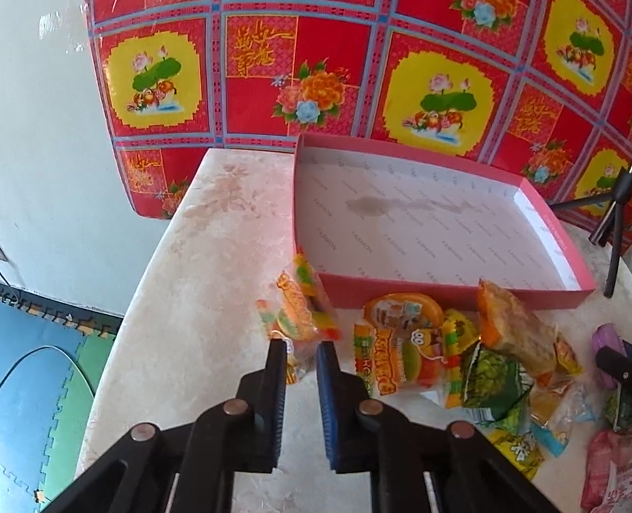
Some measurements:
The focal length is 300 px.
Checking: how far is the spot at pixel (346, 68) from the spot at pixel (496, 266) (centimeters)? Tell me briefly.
roughly 21.8 centimetres

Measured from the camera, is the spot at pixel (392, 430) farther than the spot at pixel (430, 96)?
no

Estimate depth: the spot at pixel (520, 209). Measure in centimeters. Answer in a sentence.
I'd estimate 29.8 centimetres.

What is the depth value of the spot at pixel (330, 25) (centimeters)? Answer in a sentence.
Its depth is about 20.3 centimetres.

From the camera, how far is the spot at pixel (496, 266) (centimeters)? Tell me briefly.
Maybe 22.3 centimetres.

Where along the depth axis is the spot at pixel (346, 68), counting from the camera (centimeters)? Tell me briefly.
23.4 centimetres or so.

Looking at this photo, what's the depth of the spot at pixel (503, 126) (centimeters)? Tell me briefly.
Close to 25.4 centimetres.

